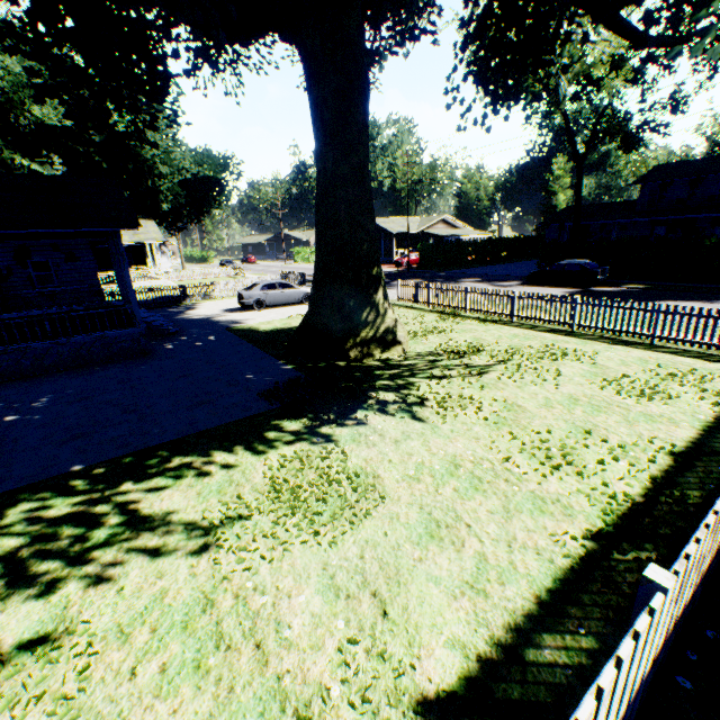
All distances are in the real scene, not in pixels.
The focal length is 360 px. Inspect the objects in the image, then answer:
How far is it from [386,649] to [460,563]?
1315 mm

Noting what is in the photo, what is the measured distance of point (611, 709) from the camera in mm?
2059

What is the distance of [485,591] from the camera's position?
3.90 meters

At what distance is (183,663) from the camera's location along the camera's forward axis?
3.37 metres

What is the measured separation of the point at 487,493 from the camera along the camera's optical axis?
5.37 meters

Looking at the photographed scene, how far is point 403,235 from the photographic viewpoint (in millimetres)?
56156

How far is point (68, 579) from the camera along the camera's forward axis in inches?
169

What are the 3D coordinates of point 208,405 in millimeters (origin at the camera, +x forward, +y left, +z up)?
(8852, 3720, -1120)

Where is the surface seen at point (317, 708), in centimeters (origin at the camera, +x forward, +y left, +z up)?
(299, 35, -289)

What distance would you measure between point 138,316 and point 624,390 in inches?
588

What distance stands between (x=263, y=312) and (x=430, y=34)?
48.1 ft

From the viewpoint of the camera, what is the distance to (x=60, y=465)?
6.66 meters

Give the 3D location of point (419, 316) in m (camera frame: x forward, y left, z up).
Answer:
(17.53, -2.88, 2.11)

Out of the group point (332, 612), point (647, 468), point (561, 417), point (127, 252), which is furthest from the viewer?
point (127, 252)

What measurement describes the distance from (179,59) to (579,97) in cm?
3639

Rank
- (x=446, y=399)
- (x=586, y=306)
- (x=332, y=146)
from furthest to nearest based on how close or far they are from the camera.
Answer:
1. (x=586, y=306)
2. (x=332, y=146)
3. (x=446, y=399)

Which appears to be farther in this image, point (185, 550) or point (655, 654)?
point (185, 550)

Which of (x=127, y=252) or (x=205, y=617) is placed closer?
(x=205, y=617)

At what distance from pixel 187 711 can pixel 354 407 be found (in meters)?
5.67

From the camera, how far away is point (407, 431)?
720 centimetres

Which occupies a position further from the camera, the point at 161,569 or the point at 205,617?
the point at 161,569

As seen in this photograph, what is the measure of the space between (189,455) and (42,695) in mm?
3821

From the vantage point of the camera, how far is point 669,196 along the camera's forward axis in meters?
37.5
